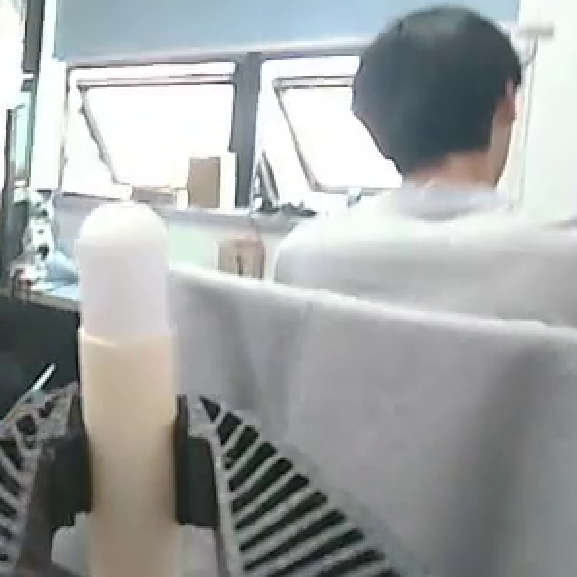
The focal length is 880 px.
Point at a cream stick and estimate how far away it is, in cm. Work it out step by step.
Pixel: (127, 389)
Endpoints: (93, 472), (171, 469)
Size in pixels = √((171 − 93)² + (472 − 469)²) = 78 px
True size ≈ 1.2 cm
Distance = focal length × true size / size in pixels = 880 × 1.2 / 78 = 13.5 cm
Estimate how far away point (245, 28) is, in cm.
307.3
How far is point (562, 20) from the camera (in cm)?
228.0
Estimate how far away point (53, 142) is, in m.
3.726
